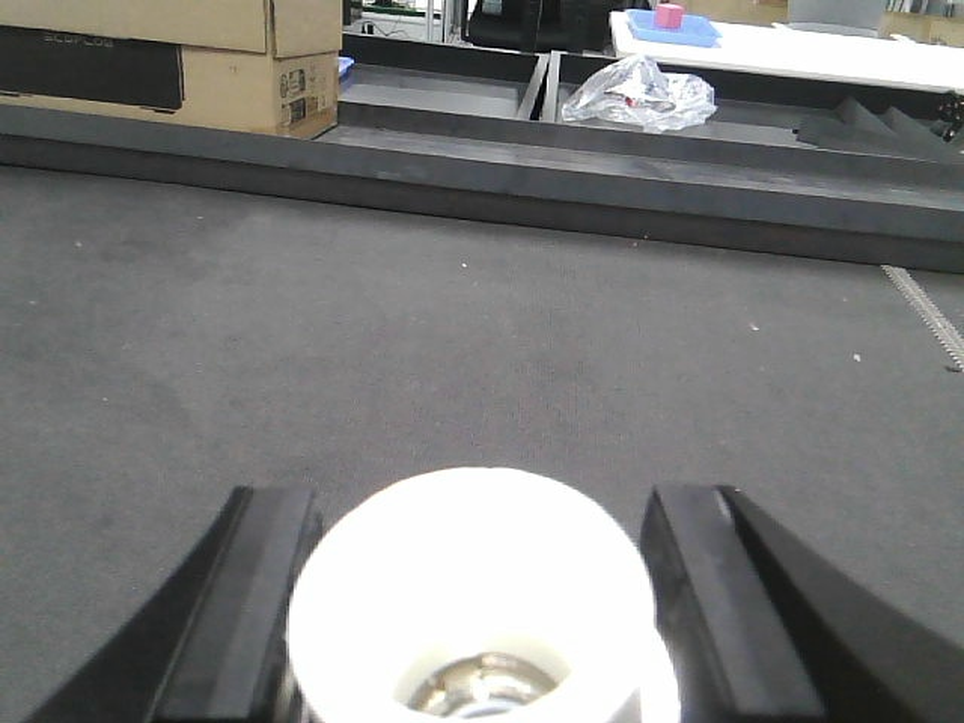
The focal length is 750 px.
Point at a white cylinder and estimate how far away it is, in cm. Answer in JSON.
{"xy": [473, 588], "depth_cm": 11.9}
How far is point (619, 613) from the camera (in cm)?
10.1
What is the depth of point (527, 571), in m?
0.120
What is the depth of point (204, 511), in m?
0.512
